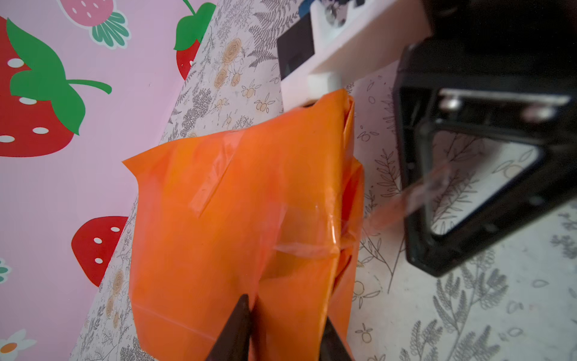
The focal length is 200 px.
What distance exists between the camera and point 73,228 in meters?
0.33

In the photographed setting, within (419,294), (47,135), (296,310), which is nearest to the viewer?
(296,310)

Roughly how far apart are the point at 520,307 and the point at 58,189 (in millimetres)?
505

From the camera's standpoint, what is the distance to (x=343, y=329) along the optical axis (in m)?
0.12

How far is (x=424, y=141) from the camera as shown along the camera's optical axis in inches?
3.24

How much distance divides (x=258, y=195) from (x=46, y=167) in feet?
1.26

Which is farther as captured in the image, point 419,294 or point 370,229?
point 370,229

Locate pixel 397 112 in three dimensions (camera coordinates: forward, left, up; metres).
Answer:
(0.081, -0.047, 0.028)

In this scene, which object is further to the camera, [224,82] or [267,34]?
[224,82]

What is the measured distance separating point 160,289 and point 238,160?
0.335 feet

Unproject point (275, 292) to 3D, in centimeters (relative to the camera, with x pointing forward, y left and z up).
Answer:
(8.0, 0.2, -3.9)

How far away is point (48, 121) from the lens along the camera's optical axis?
284 millimetres

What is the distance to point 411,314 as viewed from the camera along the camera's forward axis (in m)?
0.12

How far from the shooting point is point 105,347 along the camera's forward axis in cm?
32.5

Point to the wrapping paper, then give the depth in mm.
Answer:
[234,218], 116 mm

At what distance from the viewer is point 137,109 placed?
353 millimetres

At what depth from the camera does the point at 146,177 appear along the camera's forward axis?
17.6 centimetres

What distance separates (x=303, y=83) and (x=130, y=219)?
407mm

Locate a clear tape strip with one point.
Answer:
[390, 212]
